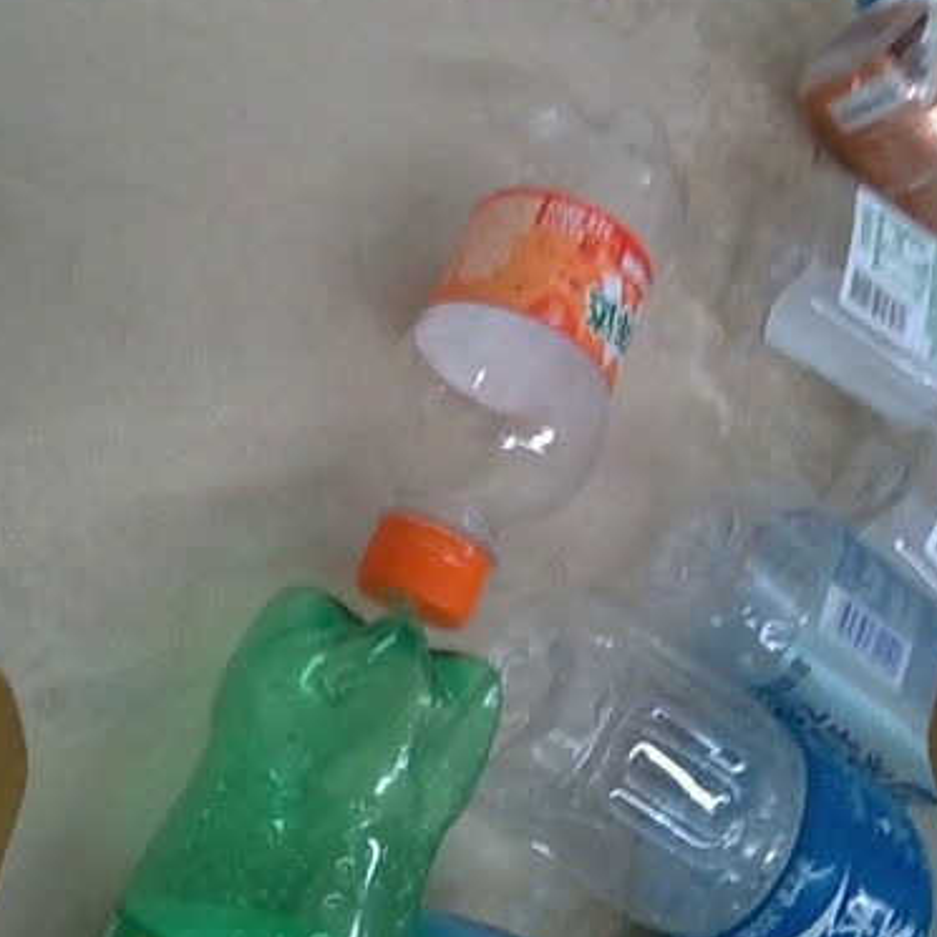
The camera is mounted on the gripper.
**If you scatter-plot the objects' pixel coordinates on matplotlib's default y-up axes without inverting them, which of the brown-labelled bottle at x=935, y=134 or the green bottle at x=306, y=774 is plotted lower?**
The brown-labelled bottle

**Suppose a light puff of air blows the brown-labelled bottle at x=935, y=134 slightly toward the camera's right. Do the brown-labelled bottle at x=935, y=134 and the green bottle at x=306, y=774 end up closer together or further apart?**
Further apart

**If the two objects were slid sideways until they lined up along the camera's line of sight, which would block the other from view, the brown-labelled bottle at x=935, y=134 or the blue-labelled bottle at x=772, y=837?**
The blue-labelled bottle

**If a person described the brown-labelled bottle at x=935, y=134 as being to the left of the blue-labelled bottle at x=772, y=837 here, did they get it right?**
No

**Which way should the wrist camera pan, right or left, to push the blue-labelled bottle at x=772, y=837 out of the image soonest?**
Left

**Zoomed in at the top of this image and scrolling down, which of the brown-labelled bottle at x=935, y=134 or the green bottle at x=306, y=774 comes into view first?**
The brown-labelled bottle

